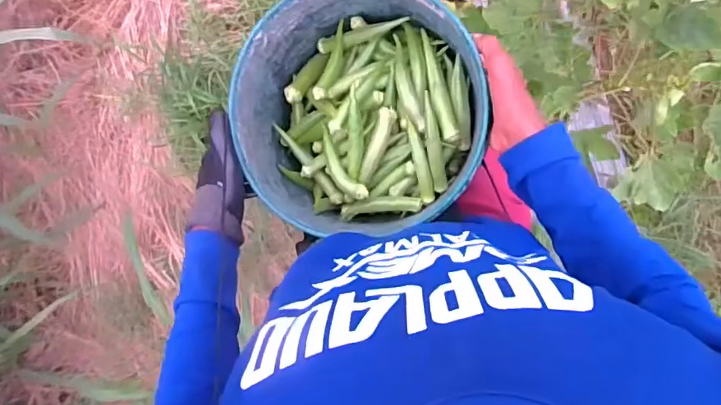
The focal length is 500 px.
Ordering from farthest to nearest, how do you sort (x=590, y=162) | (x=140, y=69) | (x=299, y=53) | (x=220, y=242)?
1. (x=140, y=69)
2. (x=590, y=162)
3. (x=299, y=53)
4. (x=220, y=242)

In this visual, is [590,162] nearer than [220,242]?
No

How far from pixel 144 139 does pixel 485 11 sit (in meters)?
1.08

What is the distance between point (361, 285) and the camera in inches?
14.36

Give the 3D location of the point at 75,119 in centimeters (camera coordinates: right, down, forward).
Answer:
(-87.5, -25.7, 158.2)

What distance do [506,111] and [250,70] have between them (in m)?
0.29

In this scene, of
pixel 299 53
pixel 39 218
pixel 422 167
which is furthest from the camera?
pixel 39 218

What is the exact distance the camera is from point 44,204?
1620mm

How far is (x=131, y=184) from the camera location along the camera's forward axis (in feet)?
5.08

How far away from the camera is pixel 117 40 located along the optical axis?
1446 millimetres

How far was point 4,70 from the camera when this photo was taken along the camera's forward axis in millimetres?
1561

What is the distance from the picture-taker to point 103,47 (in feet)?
4.92

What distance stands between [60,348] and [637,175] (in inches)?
66.16

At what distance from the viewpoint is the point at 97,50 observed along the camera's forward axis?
150.4cm

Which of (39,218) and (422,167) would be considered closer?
(422,167)

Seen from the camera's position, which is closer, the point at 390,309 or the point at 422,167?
the point at 390,309

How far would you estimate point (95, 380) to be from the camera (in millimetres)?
1511

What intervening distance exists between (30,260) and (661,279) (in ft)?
5.69

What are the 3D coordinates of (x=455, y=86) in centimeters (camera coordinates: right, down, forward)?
(11.5, -14.1, 60.7)

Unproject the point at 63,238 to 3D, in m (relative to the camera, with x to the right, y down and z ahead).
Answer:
(-0.921, 0.111, 1.593)

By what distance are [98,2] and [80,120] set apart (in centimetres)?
35.7

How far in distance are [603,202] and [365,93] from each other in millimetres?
306

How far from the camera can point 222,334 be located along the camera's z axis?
20.31 inches
